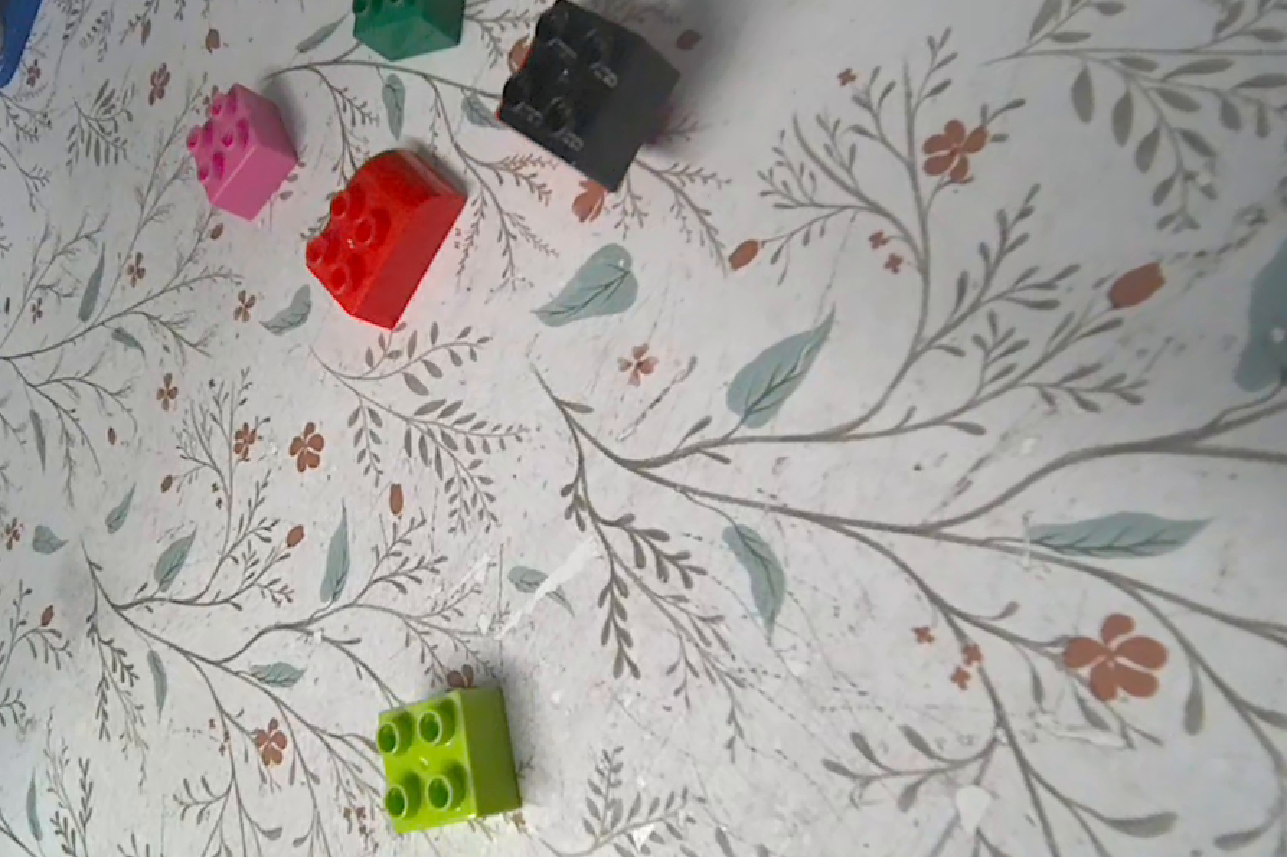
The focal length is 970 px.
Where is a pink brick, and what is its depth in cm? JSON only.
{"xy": [239, 147], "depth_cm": 35.9}
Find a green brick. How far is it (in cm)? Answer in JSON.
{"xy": [450, 735], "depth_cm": 26.3}
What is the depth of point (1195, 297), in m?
0.187
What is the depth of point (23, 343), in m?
0.483
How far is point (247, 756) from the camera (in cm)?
34.2
